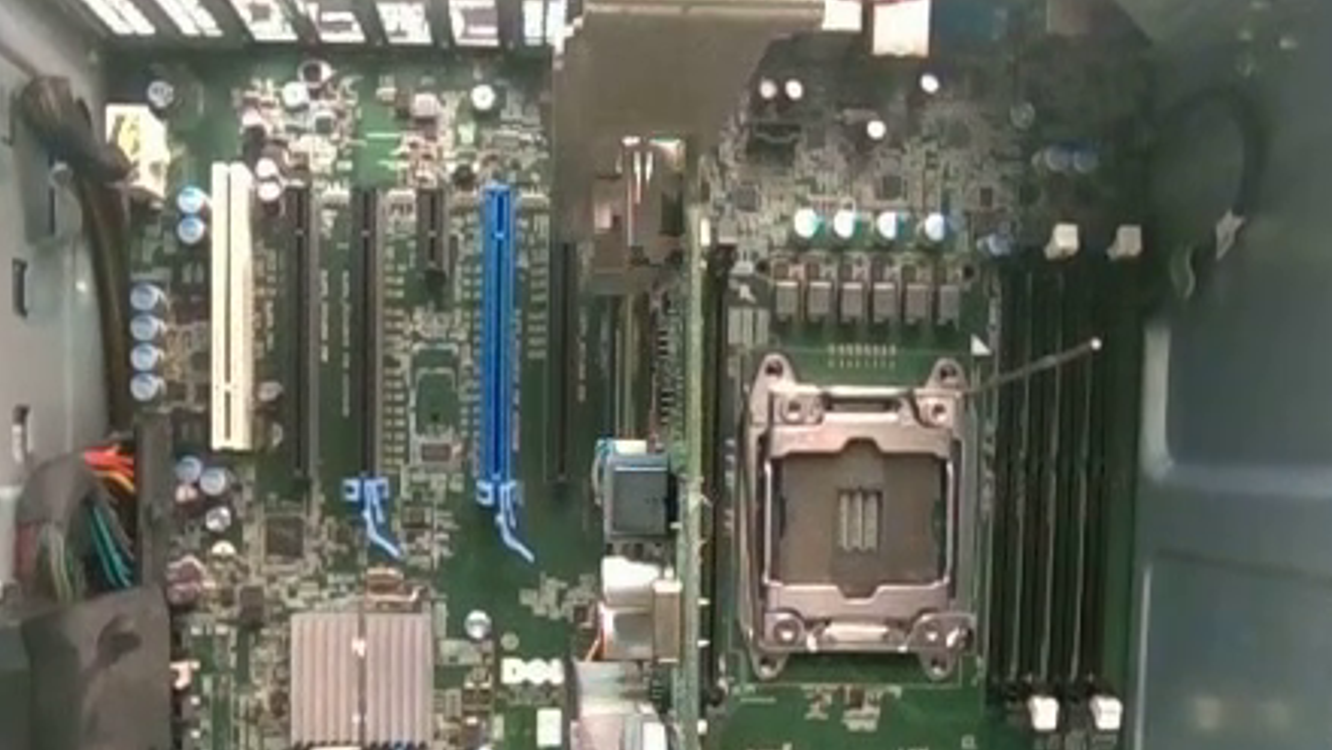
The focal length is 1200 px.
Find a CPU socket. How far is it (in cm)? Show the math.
Location: (857, 487)
Edges: (852, 651), (863, 387)
Size in the image = √((863 − 852)² + (651 − 387)²) = 264 px
Physical size ≈ 8.4 cm
Distance from the camera = focal length × physical size ÷ size in the image = 1200 × 8.4 ÷ 264 = 38.2 cm
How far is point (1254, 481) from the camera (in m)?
0.33
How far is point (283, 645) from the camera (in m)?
0.38
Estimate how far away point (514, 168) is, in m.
0.37
